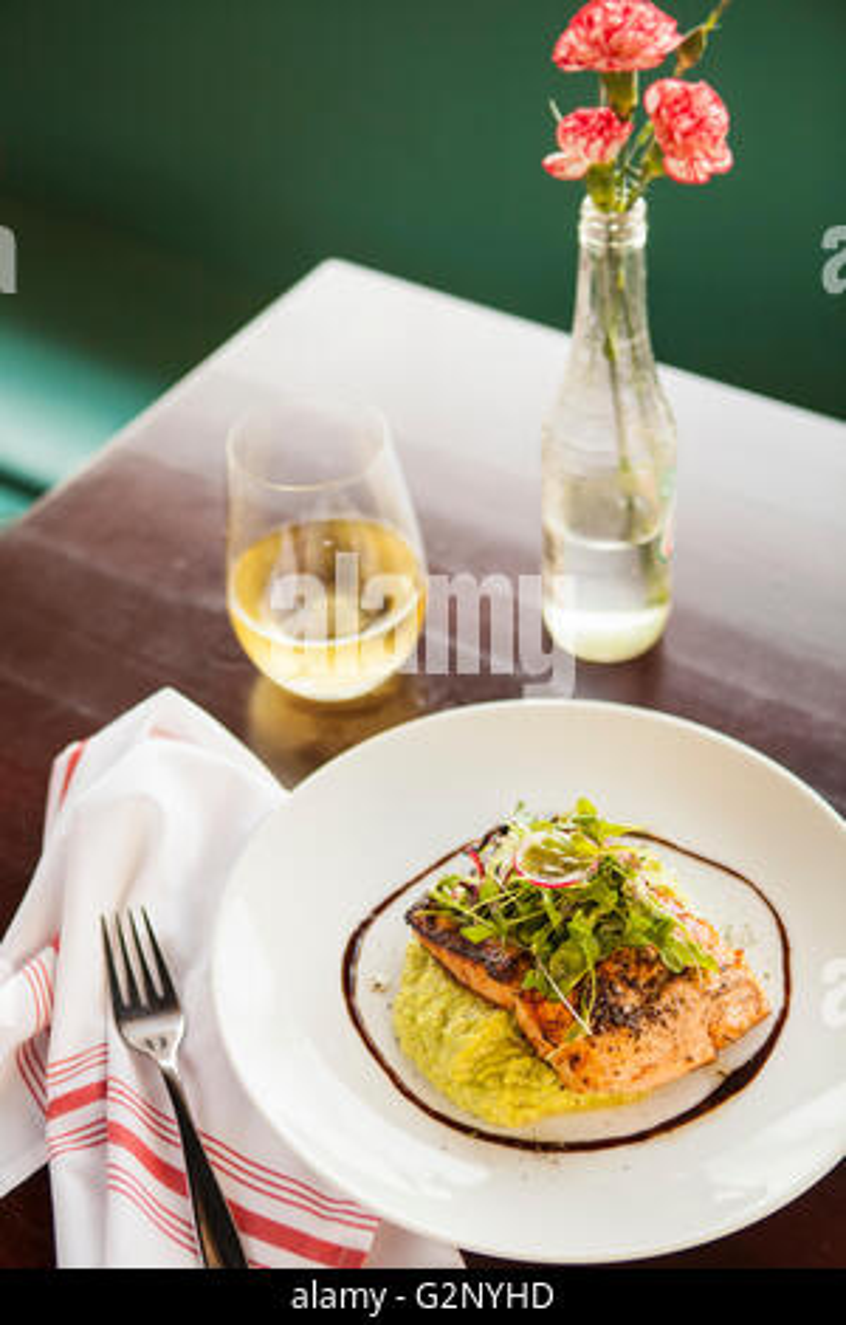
How far is the metal fork from where the picture was taken? Roughly is fine. -> around 82cm
Work out whether the salmon fillet or the wine glass is the more distant one. -> the wine glass
what depth is the pink carnation near (x=689, y=128) at
Roughly is fine. -> around 81cm
Can you tell me whether the spot at pixel (x=370, y=353) or the clear glass bottle is closer to the camera? -> the clear glass bottle
I want to know how far the microgreen garnish is from the camera. Roughly is fine. -> around 81cm
